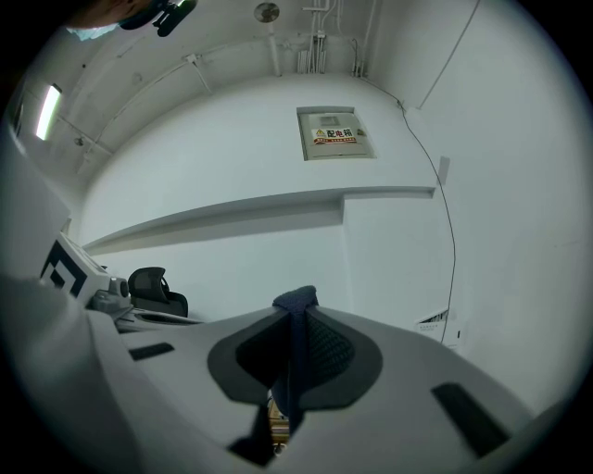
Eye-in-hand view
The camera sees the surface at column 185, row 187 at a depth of 0.737 metres.
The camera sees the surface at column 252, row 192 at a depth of 0.703 metres.
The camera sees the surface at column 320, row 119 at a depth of 0.861 metres.
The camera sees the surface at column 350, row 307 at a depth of 0.737 metres.
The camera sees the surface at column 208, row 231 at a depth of 0.842 metres.
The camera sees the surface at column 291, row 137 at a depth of 0.773 metres.
